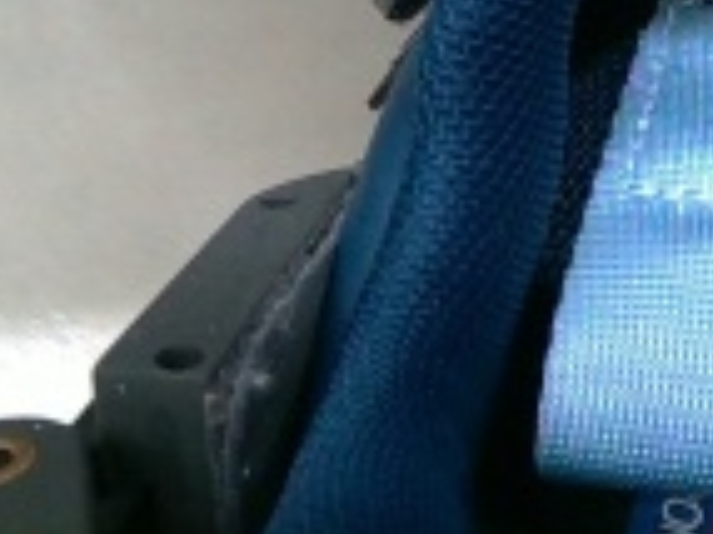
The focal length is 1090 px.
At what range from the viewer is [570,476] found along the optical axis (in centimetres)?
7.9

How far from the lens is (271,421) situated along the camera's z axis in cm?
7.9

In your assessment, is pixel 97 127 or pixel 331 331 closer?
pixel 331 331

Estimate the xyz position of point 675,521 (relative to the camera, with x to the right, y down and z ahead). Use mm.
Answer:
(23, 19, 77)

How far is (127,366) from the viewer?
0.076m

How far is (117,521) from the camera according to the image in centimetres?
7.2

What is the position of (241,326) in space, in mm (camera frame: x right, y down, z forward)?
(-7, 4, 79)

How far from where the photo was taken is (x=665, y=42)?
8.6cm

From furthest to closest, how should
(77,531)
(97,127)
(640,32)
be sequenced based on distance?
(97,127)
(640,32)
(77,531)

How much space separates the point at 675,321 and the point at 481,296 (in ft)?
0.048

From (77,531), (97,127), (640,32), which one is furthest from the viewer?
(97,127)

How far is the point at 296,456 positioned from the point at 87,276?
0.428ft

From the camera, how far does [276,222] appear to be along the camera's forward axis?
94 millimetres

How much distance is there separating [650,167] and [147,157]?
0.488 ft

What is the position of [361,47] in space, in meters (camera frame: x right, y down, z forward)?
(0.002, -0.045, 0.226)

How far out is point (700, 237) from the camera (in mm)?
80

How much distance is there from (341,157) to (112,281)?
0.045 meters

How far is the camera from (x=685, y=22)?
8.6cm

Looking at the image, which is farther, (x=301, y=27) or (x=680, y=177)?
(x=301, y=27)

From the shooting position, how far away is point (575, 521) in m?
0.081

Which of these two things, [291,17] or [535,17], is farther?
[291,17]

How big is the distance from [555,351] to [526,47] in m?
0.023
